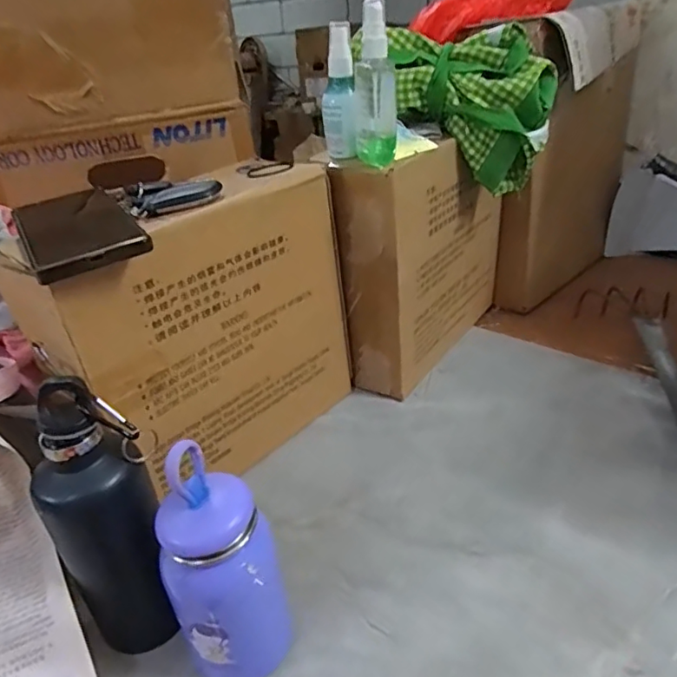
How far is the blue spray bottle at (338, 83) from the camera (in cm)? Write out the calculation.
Edge pixels: (335, 22), (339, 160)
Actual size ~ 13.2 cm
Size in the image = sqrt((339 - 335)**2 + (160 - 22)**2) = 138 px
Focal length ~ 550 px
Depth = focal length * actual size / size in the image = 550 * 13.2 / 138 = 52.6 cm
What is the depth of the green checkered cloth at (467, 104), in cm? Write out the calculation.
Edge pixels: (502, 24), (502, 195)
Actual size ~ 19.4 cm
Size in the image = 195 - 24 = 171 px
Depth = focal length * actual size / size in the image = 550 * 19.4 / 171 = 62.4 cm
